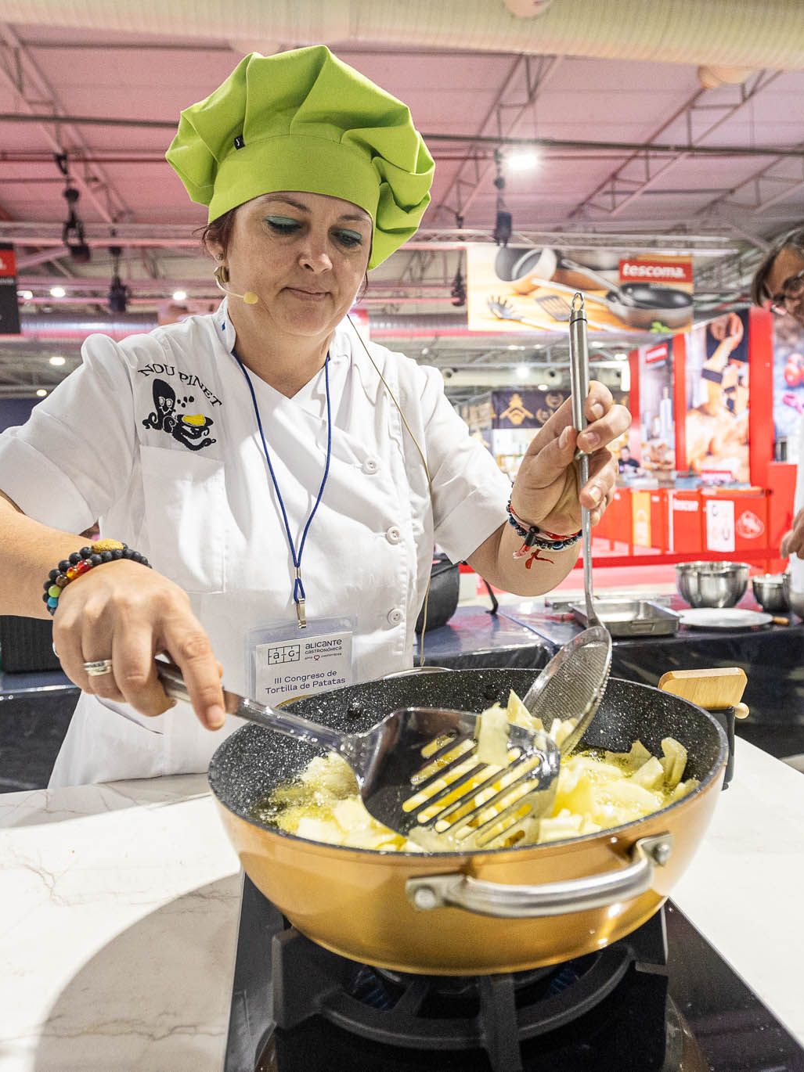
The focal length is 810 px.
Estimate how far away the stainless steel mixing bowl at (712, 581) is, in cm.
322.1
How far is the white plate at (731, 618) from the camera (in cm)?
296.7
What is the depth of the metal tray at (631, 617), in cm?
279.1
